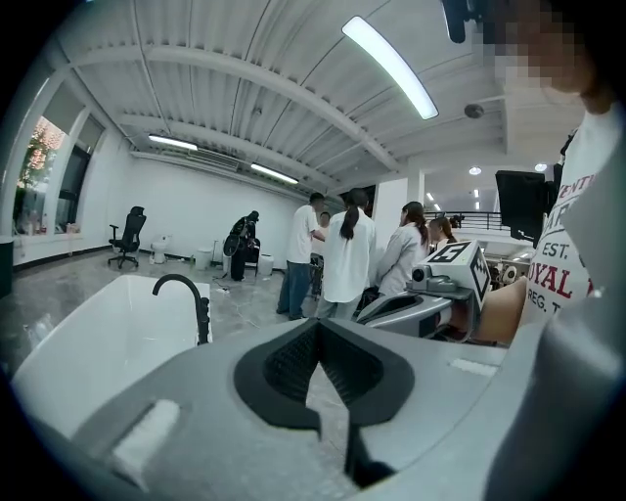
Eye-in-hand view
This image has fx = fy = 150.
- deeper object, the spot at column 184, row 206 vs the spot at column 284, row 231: the spot at column 284, row 231
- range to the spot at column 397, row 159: 2.28 m
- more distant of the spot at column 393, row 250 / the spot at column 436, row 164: the spot at column 436, row 164
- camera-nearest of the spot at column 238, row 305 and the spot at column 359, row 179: the spot at column 238, row 305
